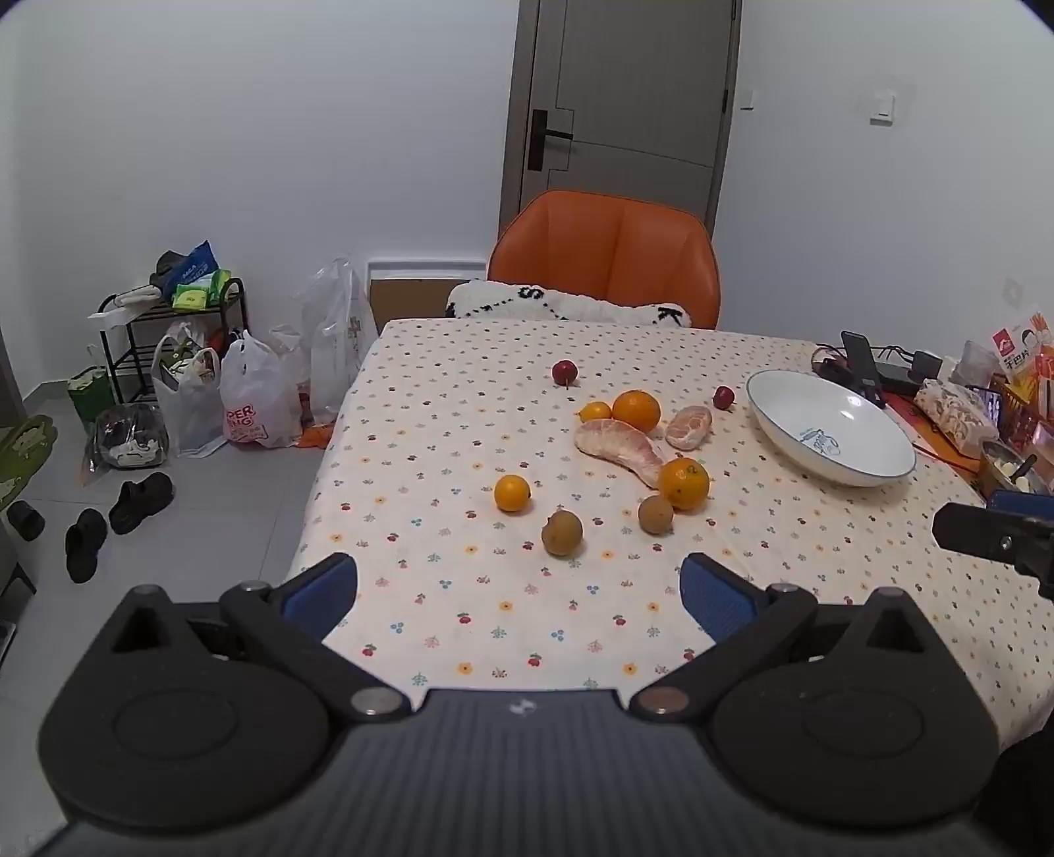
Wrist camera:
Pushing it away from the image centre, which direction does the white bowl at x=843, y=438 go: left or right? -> Right.
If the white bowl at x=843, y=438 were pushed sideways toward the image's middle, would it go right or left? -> Left.
